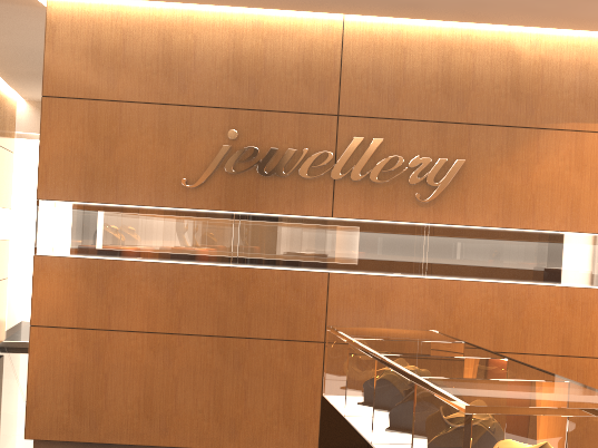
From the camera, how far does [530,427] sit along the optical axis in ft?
9.27

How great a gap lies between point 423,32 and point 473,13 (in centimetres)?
50

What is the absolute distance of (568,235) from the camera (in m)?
7.16

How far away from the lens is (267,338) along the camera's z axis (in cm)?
726

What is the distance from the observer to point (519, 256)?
282 inches

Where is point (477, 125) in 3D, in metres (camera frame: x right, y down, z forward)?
(1.31, -0.72, 7.21)

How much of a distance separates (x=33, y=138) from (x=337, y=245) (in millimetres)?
7592

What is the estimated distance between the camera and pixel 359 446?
4.21 m

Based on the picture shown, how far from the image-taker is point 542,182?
7.17 m

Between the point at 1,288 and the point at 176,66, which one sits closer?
the point at 176,66

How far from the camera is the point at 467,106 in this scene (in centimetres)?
721

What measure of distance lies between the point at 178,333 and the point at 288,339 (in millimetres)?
806

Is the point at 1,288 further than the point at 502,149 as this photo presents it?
Yes

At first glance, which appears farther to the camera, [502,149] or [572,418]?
[502,149]

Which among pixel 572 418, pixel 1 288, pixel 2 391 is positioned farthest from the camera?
pixel 1 288

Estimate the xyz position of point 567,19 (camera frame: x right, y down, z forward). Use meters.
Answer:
(1.86, -1.42, 6.79)

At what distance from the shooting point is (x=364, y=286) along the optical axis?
7.23 metres

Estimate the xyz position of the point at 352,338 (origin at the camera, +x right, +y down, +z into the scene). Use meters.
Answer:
(0.25, 0.54, 4.65)

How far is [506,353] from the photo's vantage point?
716cm

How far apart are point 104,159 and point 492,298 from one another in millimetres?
3009

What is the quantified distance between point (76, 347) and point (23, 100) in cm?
707

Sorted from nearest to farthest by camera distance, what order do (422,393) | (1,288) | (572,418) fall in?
(572,418), (422,393), (1,288)

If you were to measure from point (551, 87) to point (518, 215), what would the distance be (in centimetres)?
97
